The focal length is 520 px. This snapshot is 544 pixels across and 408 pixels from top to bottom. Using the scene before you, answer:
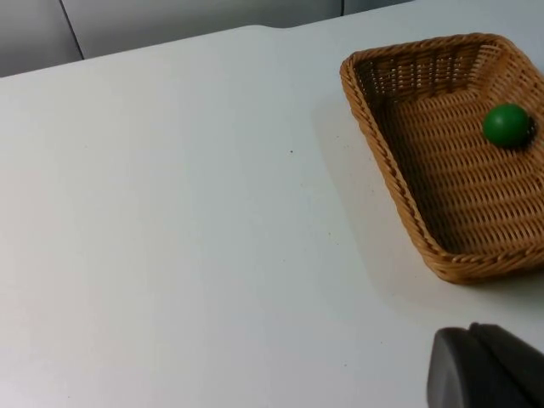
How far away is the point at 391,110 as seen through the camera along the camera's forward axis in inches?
23.28

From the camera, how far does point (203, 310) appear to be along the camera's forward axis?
452 mm

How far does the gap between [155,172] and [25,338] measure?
0.21 m

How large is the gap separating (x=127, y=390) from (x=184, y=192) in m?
0.21

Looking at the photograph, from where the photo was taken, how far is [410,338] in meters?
0.42

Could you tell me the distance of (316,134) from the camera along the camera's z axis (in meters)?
0.59

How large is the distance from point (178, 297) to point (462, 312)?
24.2 cm

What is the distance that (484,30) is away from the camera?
0.69m

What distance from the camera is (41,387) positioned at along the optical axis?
0.42 meters

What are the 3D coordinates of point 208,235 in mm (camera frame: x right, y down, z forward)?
(-65, 21, 505)

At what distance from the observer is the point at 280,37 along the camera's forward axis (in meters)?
0.72

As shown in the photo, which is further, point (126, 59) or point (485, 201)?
point (126, 59)

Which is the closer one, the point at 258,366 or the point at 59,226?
the point at 258,366

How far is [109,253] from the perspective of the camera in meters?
0.50

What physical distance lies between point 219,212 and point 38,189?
7.91 inches

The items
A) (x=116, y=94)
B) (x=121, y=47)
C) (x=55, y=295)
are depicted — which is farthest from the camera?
(x=121, y=47)

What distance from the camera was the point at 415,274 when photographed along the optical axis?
461 millimetres

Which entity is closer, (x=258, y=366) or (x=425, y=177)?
(x=258, y=366)

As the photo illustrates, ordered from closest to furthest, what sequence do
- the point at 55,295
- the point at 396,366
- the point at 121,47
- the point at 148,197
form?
1. the point at 396,366
2. the point at 55,295
3. the point at 148,197
4. the point at 121,47

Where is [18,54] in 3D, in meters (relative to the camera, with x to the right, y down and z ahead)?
(-0.367, -0.226, 0.751)

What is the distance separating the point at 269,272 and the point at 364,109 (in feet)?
0.61

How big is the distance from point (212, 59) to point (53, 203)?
0.29 meters

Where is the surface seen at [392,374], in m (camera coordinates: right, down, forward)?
(0.091, 0.125, 0.406)
